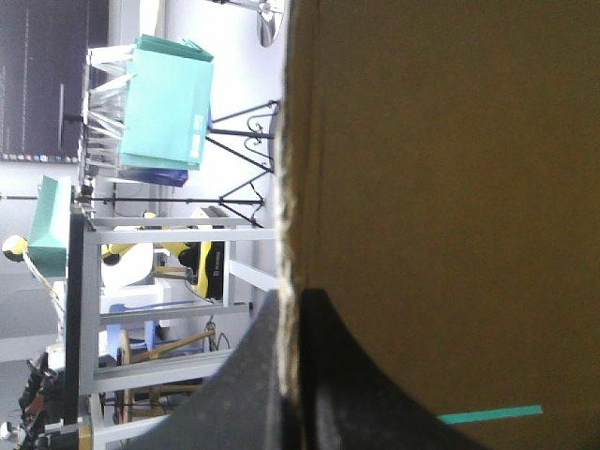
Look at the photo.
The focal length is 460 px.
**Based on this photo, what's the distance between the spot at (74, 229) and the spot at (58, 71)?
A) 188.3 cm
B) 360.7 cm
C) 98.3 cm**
B)

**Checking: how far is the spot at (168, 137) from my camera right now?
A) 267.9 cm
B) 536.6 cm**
A)

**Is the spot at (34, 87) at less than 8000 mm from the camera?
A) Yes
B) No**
A)

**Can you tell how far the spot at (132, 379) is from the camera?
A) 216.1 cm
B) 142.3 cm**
A)

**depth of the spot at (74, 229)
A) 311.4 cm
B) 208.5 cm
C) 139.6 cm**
B)

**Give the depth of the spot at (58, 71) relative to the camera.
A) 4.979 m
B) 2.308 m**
A)

